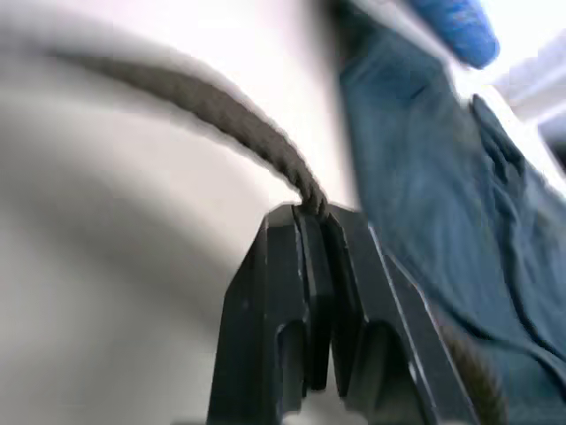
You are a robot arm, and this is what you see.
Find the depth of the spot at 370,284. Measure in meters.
Depth: 0.060 meters.
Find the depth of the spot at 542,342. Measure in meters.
Depth: 0.252 meters.
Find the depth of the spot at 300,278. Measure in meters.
Depth: 0.062 meters.
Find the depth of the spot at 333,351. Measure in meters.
Depth: 0.066 meters.
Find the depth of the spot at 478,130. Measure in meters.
Depth: 0.383 meters.
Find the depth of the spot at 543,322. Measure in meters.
Depth: 0.267 meters.
